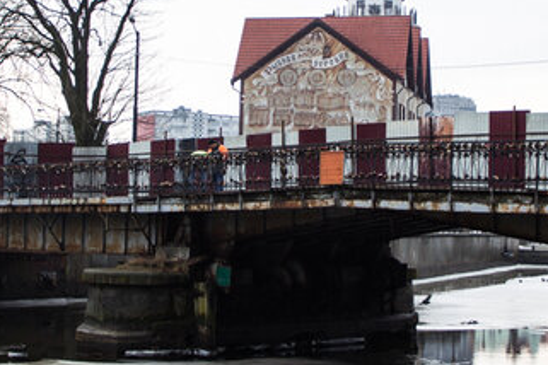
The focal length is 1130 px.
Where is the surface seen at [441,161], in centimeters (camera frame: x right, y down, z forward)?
(402, -51, 2698)

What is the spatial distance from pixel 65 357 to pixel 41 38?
825 inches

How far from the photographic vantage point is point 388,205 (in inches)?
912

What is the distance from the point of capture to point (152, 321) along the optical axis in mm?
27660

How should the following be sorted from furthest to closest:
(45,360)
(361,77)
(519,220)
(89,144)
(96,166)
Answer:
(361,77) → (89,144) → (96,166) → (45,360) → (519,220)

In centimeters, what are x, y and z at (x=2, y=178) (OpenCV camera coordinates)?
(-915, -16, 3840)

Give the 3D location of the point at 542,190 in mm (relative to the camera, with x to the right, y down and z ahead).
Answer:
(4984, 142, 20884)

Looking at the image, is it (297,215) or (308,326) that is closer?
(297,215)

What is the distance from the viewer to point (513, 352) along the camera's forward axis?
29.5 meters

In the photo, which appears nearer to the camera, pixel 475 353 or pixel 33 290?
pixel 475 353

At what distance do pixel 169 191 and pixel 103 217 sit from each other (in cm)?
275

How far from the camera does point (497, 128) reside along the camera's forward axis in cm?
2571

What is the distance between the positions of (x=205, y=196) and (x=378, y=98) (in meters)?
40.2

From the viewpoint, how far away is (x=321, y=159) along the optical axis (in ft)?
82.9

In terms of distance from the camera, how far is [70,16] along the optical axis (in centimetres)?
4374

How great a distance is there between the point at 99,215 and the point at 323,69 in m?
37.4

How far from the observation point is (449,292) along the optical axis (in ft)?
169

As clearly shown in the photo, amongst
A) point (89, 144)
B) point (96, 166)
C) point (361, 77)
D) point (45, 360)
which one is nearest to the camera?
point (45, 360)

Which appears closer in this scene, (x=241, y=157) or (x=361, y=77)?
(x=241, y=157)

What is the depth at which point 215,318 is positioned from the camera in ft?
93.3

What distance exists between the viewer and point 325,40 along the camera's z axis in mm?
67481

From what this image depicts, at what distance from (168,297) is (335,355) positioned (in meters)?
4.77

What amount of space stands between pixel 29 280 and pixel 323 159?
24.5 meters
